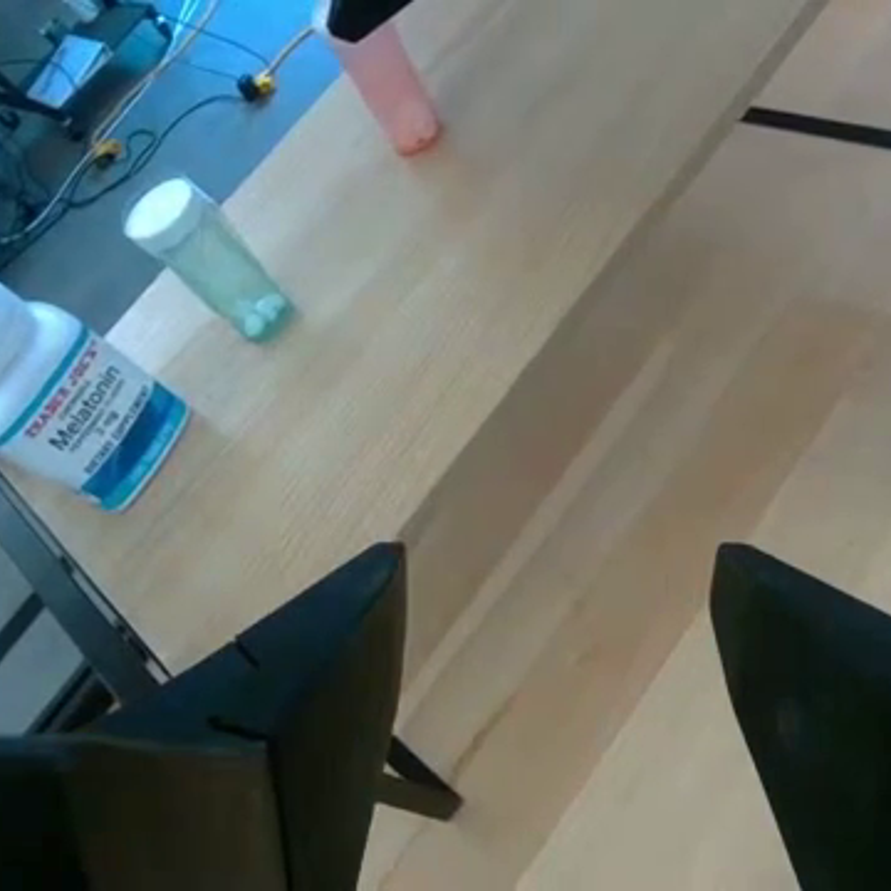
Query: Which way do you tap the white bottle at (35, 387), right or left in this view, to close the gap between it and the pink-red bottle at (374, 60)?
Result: right
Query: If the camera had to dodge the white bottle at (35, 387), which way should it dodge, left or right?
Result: right
